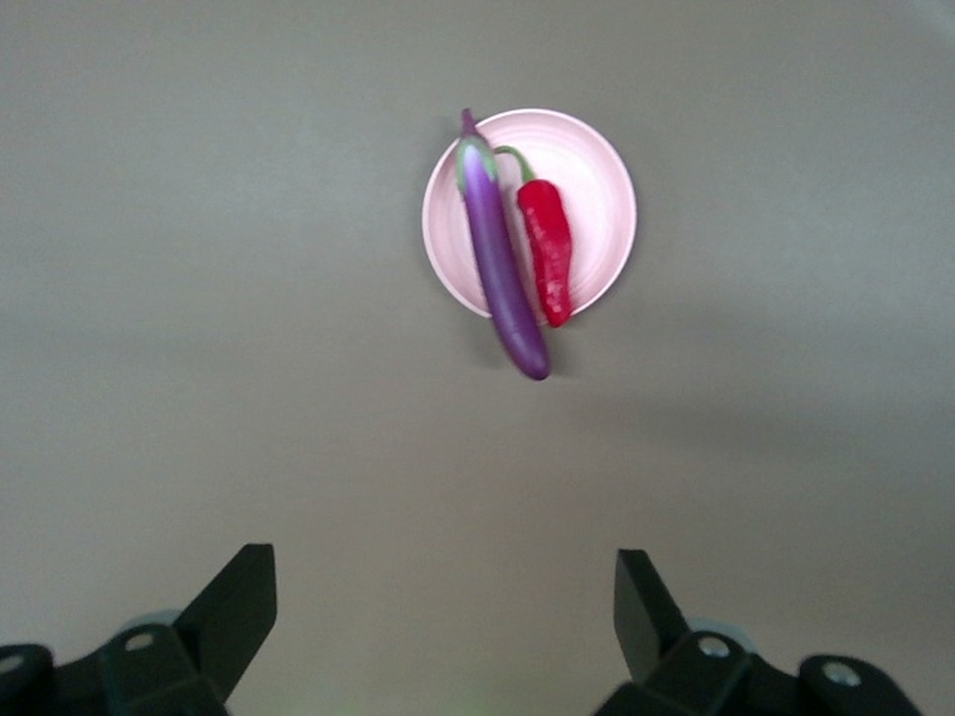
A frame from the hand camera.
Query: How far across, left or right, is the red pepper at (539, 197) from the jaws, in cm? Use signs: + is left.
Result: -6.2
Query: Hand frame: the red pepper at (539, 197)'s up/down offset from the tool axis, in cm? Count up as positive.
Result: 18.2
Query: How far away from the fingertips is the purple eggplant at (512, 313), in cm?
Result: 37.7
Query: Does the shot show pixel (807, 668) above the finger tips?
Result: no
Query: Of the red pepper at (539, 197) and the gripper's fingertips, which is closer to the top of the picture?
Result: the red pepper at (539, 197)
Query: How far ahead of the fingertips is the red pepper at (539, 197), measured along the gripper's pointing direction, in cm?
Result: 38.1
